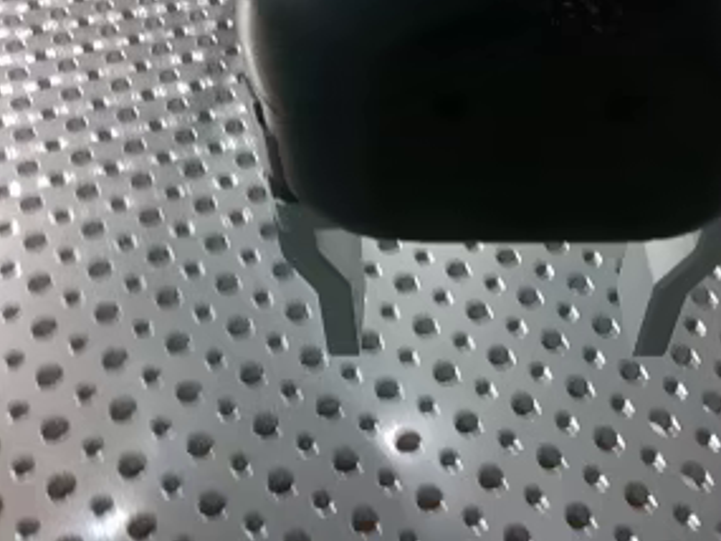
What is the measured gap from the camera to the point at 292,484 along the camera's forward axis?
0.233 metres

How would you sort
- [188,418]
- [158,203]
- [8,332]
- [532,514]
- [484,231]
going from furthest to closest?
[158,203] → [8,332] → [188,418] → [532,514] → [484,231]

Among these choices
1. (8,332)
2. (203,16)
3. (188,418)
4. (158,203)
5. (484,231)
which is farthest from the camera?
(203,16)

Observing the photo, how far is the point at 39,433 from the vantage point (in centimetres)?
24.4

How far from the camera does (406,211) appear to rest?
9.4 cm

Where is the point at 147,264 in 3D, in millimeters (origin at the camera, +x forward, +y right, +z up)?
(284, -75, 2)

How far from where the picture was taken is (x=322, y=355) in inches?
10.22

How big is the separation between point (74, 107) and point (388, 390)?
0.186 meters

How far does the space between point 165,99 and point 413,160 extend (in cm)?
27.2

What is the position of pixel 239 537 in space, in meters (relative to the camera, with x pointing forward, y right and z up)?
(0.221, -0.034, -0.076)

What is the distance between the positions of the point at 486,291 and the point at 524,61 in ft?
0.653

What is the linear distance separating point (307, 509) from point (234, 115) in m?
0.177

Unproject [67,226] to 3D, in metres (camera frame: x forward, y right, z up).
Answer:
(0.296, -0.107, 0.016)

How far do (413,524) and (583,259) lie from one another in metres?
0.119

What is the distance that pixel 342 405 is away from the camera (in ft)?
0.806

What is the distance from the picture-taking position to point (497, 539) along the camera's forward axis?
21.7 cm

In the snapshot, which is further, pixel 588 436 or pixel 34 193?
pixel 34 193

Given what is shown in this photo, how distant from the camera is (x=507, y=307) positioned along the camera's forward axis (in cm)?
26.7

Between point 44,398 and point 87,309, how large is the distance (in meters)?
0.035

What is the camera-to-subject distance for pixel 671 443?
0.233m

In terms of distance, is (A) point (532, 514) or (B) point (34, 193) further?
(B) point (34, 193)

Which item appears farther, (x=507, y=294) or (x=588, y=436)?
(x=507, y=294)

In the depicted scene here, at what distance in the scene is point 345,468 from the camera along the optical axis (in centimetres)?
23.8
